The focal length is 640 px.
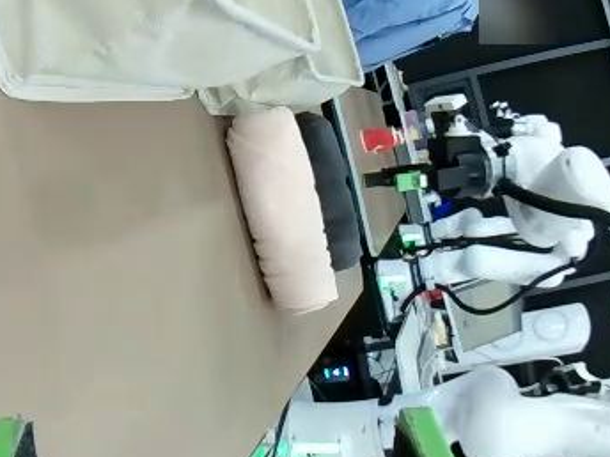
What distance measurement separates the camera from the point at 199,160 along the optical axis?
1.927 feet

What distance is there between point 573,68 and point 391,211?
2.31m

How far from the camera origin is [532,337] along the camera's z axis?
4.30m

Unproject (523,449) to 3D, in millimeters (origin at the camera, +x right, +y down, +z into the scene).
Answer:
(341, 328, 905)

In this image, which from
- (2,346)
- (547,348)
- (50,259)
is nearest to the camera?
(2,346)

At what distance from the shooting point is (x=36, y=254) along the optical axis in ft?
1.10

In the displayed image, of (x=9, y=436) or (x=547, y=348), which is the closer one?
(x=9, y=436)

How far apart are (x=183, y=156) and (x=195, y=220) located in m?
0.06

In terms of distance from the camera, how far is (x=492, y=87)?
429.5 centimetres

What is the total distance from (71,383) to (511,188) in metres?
0.72

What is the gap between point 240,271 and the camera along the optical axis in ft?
2.06

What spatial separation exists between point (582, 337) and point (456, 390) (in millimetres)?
3680

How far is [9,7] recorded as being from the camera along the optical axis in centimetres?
32.1

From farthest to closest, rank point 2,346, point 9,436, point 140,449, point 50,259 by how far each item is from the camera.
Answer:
point 140,449
point 50,259
point 2,346
point 9,436

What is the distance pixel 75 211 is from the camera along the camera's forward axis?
0.38 meters

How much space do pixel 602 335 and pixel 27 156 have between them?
15.036ft

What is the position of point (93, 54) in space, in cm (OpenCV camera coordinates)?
(-11.3, -9.6, 32.7)

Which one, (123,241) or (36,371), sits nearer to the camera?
(36,371)

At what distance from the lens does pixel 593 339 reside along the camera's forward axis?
4.26m

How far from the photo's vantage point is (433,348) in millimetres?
2872

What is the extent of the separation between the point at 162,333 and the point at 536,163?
0.66m

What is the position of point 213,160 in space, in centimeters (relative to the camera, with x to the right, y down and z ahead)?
(-8.8, -6.7, 62.0)

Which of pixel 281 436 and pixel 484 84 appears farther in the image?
pixel 484 84
